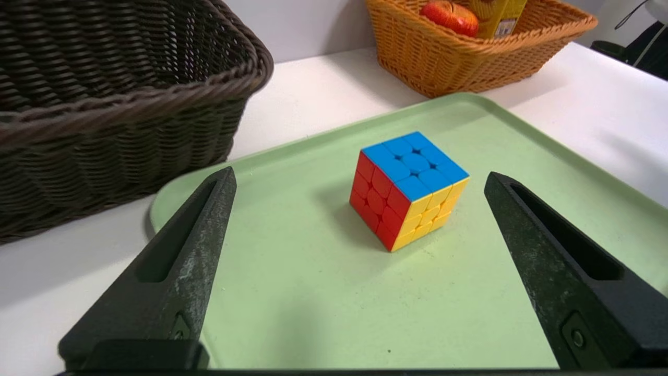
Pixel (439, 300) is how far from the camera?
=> approximately 0.221 m
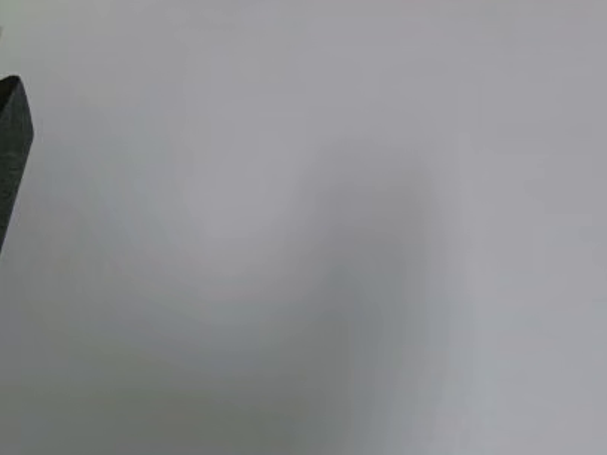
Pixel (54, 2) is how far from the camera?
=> approximately 0.264 m
